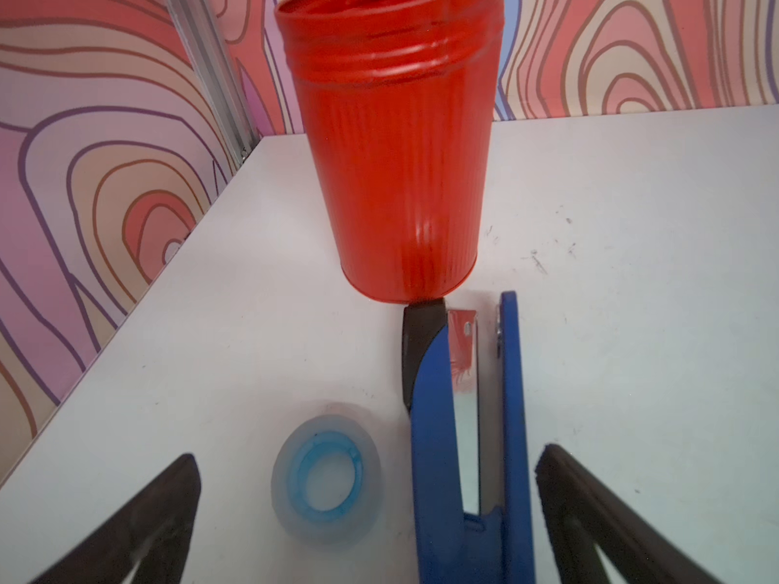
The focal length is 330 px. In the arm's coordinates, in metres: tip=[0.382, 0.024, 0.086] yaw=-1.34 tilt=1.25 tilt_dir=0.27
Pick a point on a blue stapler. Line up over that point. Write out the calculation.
Blue stapler: at (435, 454)
Spot straight below the gripper: (375, 527)
Error right in the picture ≈ 0.028 m
Error up in the picture ≈ 0.019 m
Picture right, in the arm's axes = (cos(yaw), sin(yaw)) = (cos(-1.34), sin(-1.34)) = (0.229, -0.973)
Picture up, in the arm's axes = (-sin(yaw), cos(yaw)) = (0.973, 0.229)
Move = error right × picture right + error up × picture up = 0.028 × (0.229, -0.973) + 0.019 × (0.973, 0.229) = (0.025, -0.023) m
Target = tip + move = (0.382, 0.024) + (0.025, -0.023) = (0.407, 0.001) m
Length of the move = √(0.025² + (-0.023)²) = 0.034 m
Lined up before the move (within 0.02 m)? 0.034 ≥ 0.02, so no
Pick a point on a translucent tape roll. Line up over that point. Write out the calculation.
Translucent tape roll: at (327, 481)
Spot straight below the gripper: (375, 527)
Error right in the picture ≈ -0.023 m
Error up in the picture ≈ 0.018 m
Picture right, in the arm's axes = (cos(yaw), sin(yaw)) = (cos(-1.34), sin(-1.34)) = (0.229, -0.973)
Picture up, in the arm's axes = (-sin(yaw), cos(yaw)) = (0.973, 0.229)
Move = error right × picture right + error up × picture up = -0.023 × (0.229, -0.973) + 0.018 × (0.973, 0.229) = (0.012, 0.027) m
Target = tip + move = (0.382, 0.024) + (0.012, 0.027) = (0.394, 0.051) m
Length of the move = √(0.012² + 0.027²) = 0.030 m
Lined up before the move (within 0.02 m)? 0.030 ≥ 0.02, so no
